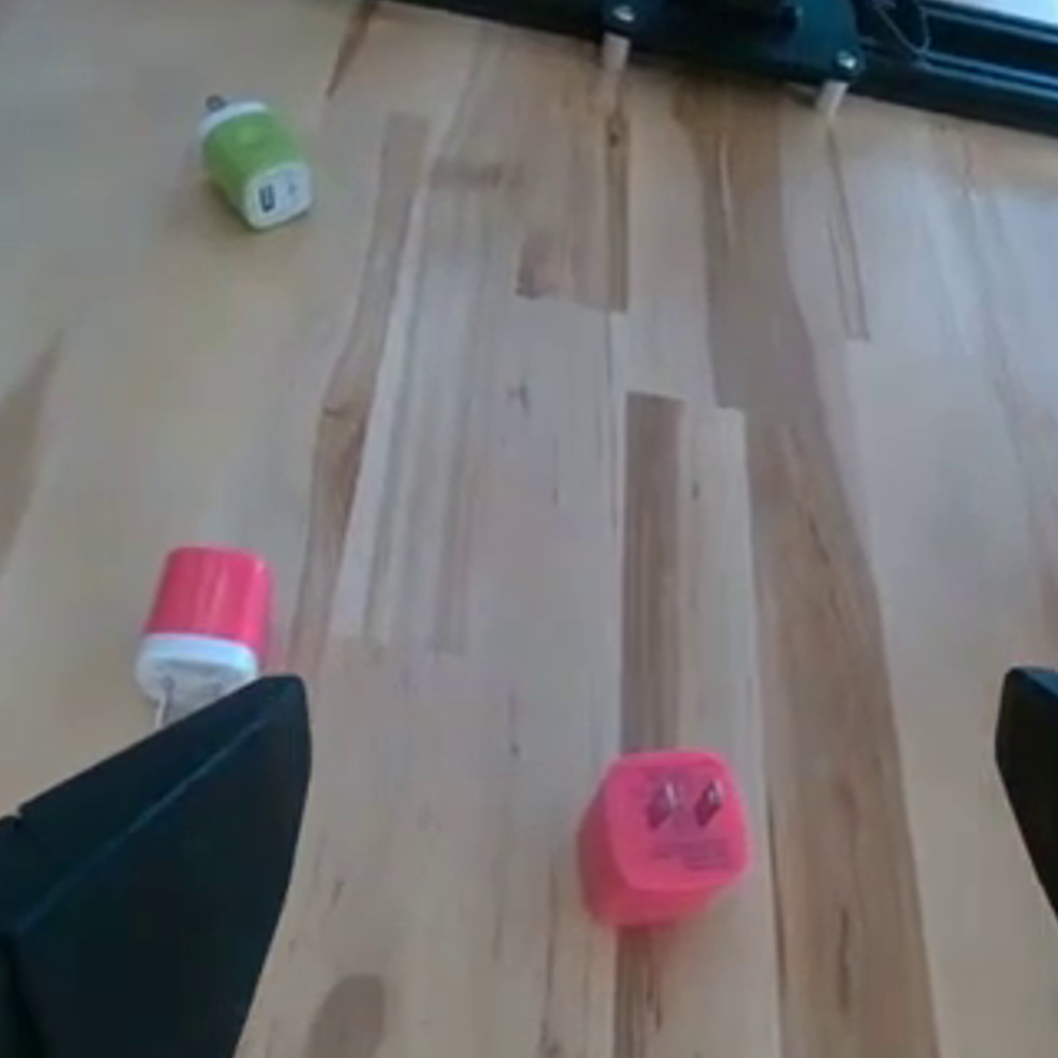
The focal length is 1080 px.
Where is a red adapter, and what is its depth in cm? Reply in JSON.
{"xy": [661, 840], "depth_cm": 25.9}
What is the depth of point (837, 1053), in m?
0.277
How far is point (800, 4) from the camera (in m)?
0.519
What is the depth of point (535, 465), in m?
0.364
